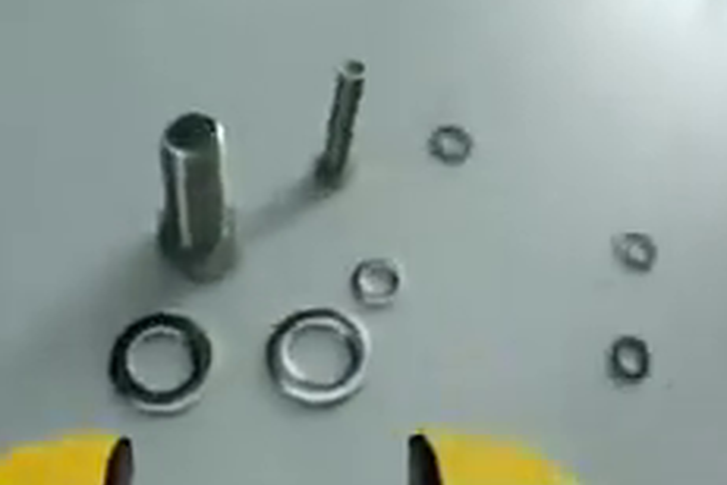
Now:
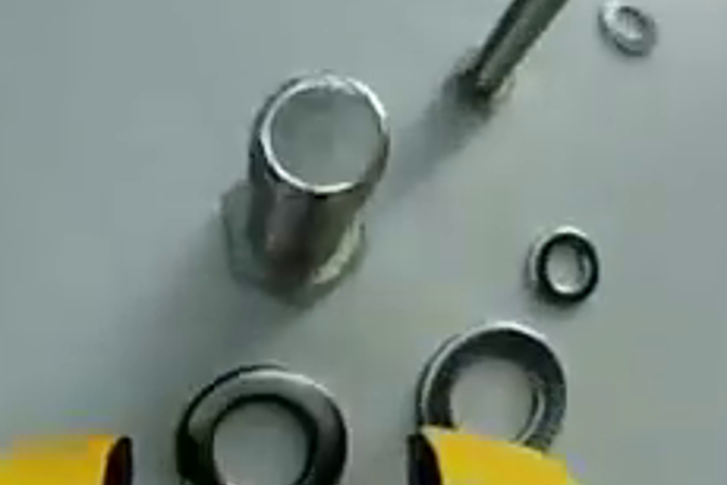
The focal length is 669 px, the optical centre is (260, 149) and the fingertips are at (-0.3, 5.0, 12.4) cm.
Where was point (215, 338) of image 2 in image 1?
[139, 301]
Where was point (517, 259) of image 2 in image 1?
[344, 275]
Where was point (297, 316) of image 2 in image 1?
[195, 289]
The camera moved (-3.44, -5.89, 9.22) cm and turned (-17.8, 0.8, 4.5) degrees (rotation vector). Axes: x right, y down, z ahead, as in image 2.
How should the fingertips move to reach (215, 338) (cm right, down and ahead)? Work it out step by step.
Same point in image 1: (139, 301)
Lens distortion: small
With the camera's turn undone = (139, 301) rotated by (17.8, -0.8, -4.5) degrees = (136, 100)
Shift in y = 100 - 338 = -238 px
Pixels from centre = 100 - 149 = -49 px
Depth = (focal length * move down - pixels from centre * move ahead) / shift = (669 * (-5.89) - (-49) * 9.22) / (-238) = (-3940.41 - (-451.78)) / (-238) = -3488.63 / (-238) = 14.7 cm
Right of the camera = (x - centre x) * depth / focal length = (215 - 260) * 14.7 / 669 = -1.0 cm
Down from the camera = (y - centre y) * depth / focal length = (338 - 149) * 14.7 / 669 = 4.2 cm
Offset = (right, down, depth) - fingertips = (-1.0, 4.2, 14.7) - (-0.3, 5.0, 12.4) = (-0.7, -0.8, 2.3) cm
Between the fingers? no
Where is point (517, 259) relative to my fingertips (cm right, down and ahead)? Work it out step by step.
Same point in image 1: (344, 275)
Lens distortion: noticeable, but triangulation still works here
With the camera's turn undone = (344, 275) rotated by (17.8, -0.8, -4.5) degrees = (335, 59)
Shift in y = 59 - 259 = -200 px
Pixels from centre = 59 - 149 = -90 px
Depth = (focal length * move down - pixels from centre * move ahead) / shift = (669 * (-5.89) - (-90) * 9.22) / (-200) = (-3940.41 - (-829.8)) / (-200) = -3110.61 / (-200) = 15.6 cm
Right of the camera ≈ 6.4 cm
Down from the camera ≈ 2.7 cm
Offset = (right, down, depth) - fingertips = (6.4, 2.7, 15.6) - (-0.3, 5.0, 12.4) = (6.7, -2.3, 3.2) cm
Between the fingers? no
